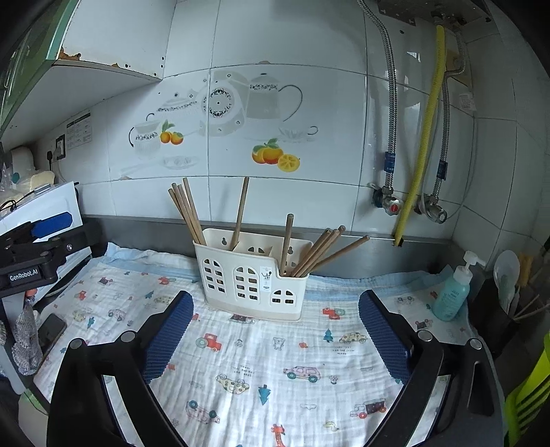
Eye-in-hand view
How far away does the patterned cloth near x=275, y=361 sit from the point where this was shot? [millimetres] Around 290 mm
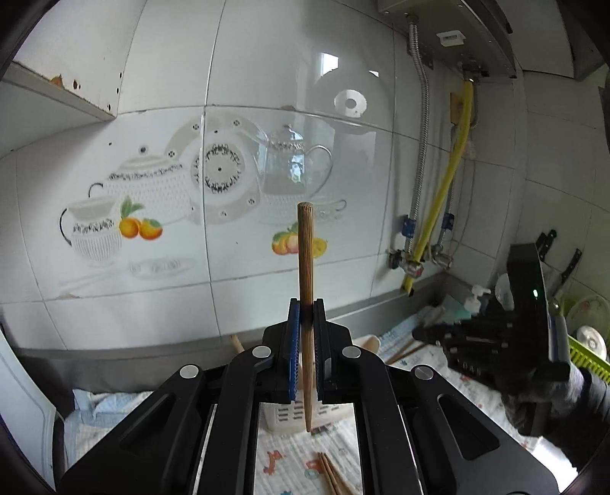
How far away does the cream utensil holder near x=284, y=419 sit from the point where this was shot? [millimetres] Around 281 mm
